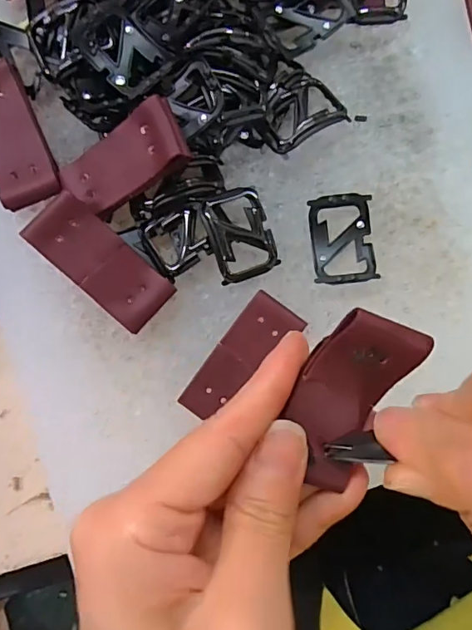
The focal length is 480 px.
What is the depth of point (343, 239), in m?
0.21
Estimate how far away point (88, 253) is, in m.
0.20
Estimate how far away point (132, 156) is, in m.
0.20
